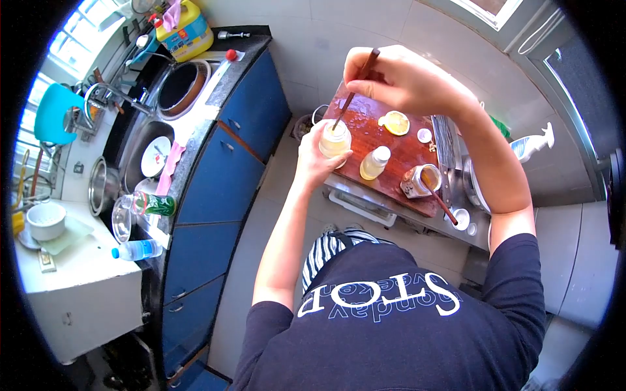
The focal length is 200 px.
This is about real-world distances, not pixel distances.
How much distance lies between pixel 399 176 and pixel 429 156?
11.5 cm

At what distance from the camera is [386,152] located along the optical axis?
0.371 metres

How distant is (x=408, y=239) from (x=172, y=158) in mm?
1412

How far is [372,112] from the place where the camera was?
0.527 m

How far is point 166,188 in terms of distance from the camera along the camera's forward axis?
552 mm

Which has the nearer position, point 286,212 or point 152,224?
point 286,212

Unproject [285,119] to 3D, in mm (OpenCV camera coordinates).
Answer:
(-215, -522, 1234)

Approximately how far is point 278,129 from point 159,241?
0.940 meters

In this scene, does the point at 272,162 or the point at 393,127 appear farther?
the point at 272,162

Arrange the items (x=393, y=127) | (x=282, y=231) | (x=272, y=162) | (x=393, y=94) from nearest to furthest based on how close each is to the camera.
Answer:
(x=393, y=94)
(x=282, y=231)
(x=393, y=127)
(x=272, y=162)

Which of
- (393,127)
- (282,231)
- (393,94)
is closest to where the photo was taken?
(393,94)

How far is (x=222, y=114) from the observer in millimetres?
646

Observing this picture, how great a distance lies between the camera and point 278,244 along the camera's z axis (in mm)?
347

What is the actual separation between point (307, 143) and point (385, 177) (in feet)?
0.812

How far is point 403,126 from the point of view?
507 mm

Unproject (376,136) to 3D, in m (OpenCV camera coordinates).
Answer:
(0.159, -0.170, 0.517)

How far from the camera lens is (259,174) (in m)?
1.192

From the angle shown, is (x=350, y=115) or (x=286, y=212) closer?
(x=286, y=212)

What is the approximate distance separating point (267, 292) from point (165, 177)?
1.834 feet

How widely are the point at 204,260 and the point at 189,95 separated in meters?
0.728

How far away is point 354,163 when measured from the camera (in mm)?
512

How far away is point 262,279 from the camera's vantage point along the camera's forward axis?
330mm

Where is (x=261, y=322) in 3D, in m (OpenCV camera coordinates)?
(-0.084, 0.183, 0.247)
